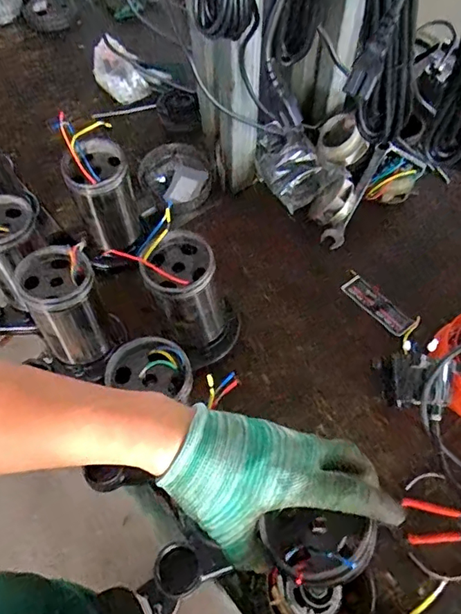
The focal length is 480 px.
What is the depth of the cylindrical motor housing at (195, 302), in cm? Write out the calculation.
Edge pixels: (165, 236), (218, 361)
True size ≈ 18.7 cm
Apparent size = √((218 - 165)² + (361 - 236)²) = 136 px
Depth = focal length × true size / apparent size = 480 × 18.7 / 136 = 66.0 cm
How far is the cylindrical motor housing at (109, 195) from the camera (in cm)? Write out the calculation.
Edge pixels: (82, 141), (130, 245)
True size ≈ 17.9 cm
Apparent size = √((130 - 82)² + (245 - 141)²) = 115 px
Depth = focal length × true size / apparent size = 480 × 17.9 / 115 = 74.7 cm
